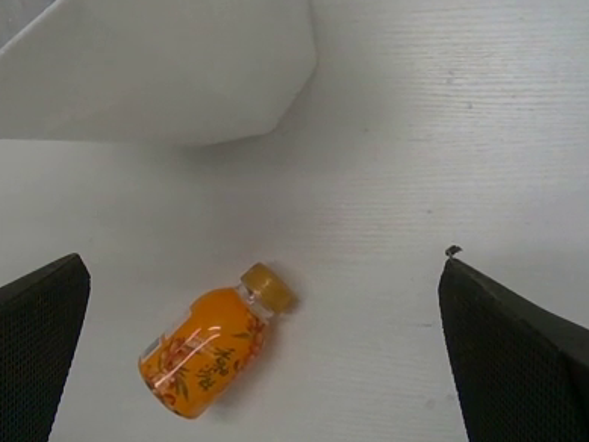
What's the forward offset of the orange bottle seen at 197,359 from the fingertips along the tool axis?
0.094 meters
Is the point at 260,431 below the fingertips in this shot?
Yes
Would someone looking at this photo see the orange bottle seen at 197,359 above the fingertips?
No
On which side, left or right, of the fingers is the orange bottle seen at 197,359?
Left
